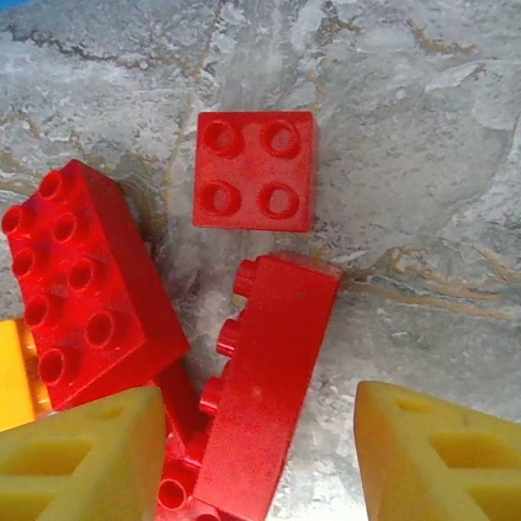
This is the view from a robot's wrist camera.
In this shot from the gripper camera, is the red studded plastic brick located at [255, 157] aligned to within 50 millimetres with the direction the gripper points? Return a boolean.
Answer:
true
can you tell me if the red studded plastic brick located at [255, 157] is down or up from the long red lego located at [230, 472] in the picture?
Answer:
up
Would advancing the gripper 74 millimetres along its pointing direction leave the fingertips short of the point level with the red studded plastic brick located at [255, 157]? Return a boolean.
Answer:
false
